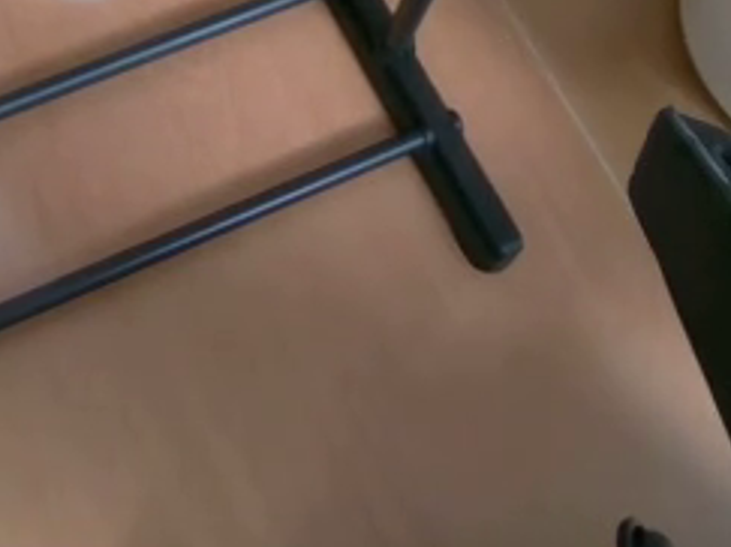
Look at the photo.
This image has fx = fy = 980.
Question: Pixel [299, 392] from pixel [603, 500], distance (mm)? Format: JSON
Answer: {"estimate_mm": 251}

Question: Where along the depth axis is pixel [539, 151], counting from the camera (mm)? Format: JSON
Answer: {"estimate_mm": 890}

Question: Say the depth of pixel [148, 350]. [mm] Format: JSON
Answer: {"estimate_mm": 772}

